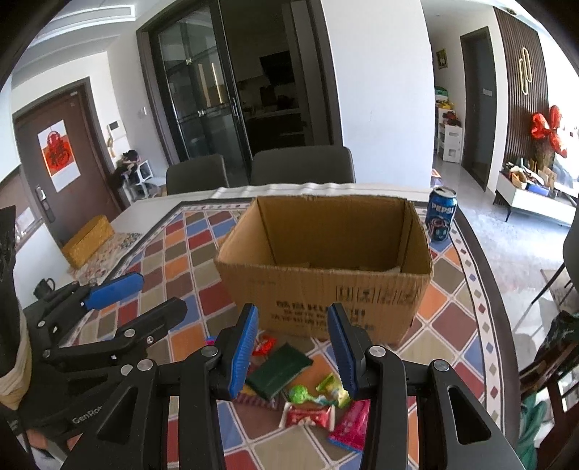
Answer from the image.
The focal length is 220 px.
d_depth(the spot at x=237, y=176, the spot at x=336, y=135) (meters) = 0.56
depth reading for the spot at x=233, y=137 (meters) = 1.58
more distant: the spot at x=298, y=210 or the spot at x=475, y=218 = spot at x=475, y=218
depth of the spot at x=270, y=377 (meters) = 0.25
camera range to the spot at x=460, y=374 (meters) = 0.20
